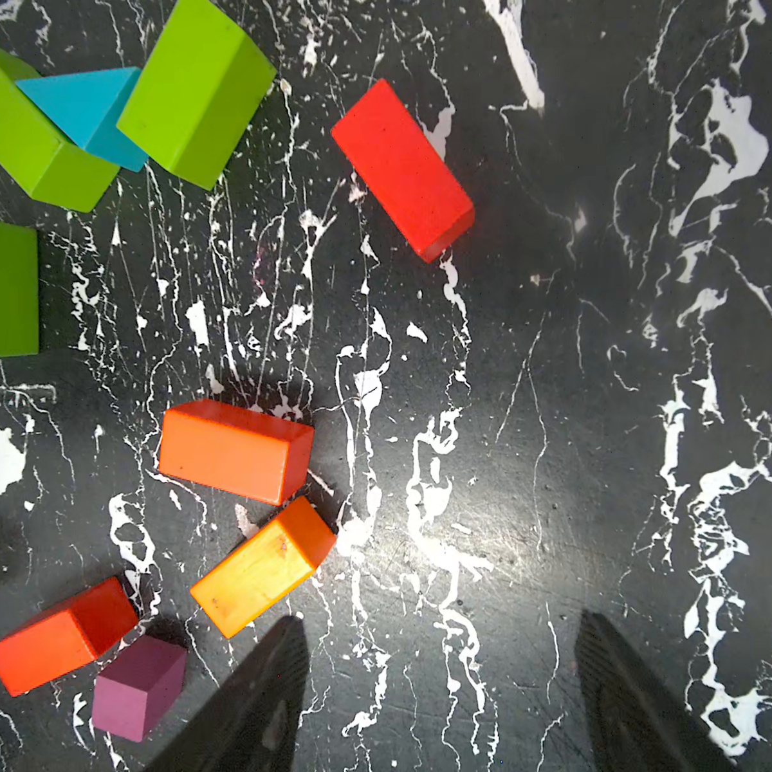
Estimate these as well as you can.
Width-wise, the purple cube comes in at 40 mm.
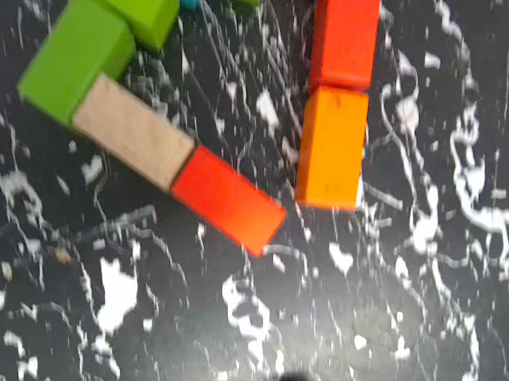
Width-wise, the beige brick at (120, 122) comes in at 30 mm.
